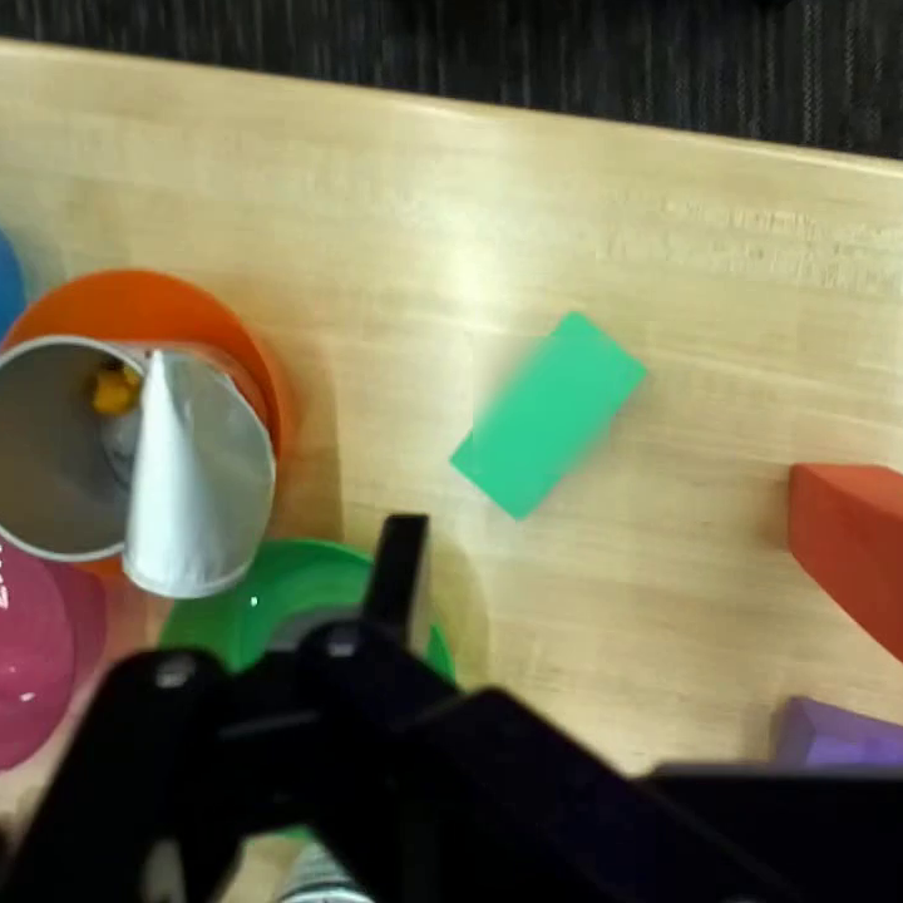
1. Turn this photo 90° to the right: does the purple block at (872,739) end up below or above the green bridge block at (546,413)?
below
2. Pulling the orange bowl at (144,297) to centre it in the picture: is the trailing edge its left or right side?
left
